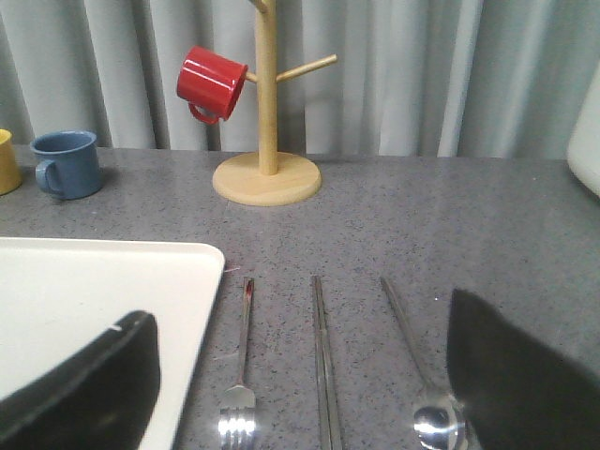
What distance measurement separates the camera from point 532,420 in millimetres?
79

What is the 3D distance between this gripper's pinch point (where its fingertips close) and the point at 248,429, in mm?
232

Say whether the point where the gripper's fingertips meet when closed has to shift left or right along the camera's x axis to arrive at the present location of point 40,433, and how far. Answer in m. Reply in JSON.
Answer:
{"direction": "left", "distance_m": 0.040}

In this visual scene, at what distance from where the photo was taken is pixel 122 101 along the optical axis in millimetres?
708

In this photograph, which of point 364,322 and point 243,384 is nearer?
point 243,384

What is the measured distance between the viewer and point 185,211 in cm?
56.3

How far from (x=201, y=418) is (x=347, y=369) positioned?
114 mm

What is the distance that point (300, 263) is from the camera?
1.561ft

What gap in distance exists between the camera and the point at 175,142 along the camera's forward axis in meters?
0.742

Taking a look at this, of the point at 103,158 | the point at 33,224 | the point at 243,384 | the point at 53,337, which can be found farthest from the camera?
the point at 103,158

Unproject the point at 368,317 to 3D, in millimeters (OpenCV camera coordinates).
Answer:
(64, 91, 409)

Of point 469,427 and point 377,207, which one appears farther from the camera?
point 377,207

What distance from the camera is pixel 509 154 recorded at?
2.326ft

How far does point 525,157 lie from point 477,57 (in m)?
0.175

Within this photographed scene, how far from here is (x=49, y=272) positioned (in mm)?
456

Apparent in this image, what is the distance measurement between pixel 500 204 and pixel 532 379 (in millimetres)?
551

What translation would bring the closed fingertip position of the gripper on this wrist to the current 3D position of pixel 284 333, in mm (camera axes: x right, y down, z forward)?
(-14, 69, 275)

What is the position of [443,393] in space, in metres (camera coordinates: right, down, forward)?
(0.108, 0.132, 0.343)

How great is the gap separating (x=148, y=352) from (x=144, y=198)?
510 millimetres

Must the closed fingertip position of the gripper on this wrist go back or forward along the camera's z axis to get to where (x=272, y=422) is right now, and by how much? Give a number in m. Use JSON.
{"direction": "forward", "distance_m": 0.205}

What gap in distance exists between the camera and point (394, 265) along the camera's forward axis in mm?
474

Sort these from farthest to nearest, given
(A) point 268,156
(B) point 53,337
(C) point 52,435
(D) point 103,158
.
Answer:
1. (D) point 103,158
2. (A) point 268,156
3. (B) point 53,337
4. (C) point 52,435

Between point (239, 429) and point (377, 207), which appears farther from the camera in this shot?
point (377, 207)

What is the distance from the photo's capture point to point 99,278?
447 millimetres

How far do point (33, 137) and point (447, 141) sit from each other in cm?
66.1

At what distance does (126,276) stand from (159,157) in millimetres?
291

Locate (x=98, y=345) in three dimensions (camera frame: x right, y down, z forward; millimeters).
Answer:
(-40, 27, 94)
